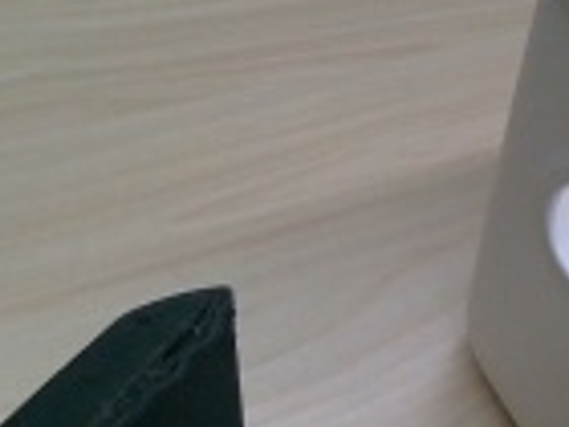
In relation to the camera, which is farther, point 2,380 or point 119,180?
point 119,180

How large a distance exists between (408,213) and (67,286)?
0.123 metres

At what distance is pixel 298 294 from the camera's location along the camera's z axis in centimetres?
31.0

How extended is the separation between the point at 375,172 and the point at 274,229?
50 mm

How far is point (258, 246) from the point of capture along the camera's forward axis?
1.066ft

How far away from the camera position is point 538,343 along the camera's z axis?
0.230 meters

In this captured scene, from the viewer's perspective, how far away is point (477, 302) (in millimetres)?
262

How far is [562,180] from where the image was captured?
0.198 metres

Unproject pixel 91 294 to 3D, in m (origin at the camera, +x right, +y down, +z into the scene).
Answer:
(-0.061, 0.028, 0.310)

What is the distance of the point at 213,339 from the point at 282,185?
0.842ft

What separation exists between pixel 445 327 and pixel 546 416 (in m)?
0.068

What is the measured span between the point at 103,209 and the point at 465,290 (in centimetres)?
13.2

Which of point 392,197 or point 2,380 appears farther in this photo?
point 392,197

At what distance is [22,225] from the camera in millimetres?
330

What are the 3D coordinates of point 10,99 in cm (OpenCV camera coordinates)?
(-10.2, -4.2, 37.5)

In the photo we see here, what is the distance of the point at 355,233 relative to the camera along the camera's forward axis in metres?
0.330

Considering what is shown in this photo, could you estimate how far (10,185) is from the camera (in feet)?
1.126

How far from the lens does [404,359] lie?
0.291m

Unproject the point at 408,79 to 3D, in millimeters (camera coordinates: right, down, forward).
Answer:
(56, -59, 394)

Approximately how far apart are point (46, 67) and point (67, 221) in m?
0.086
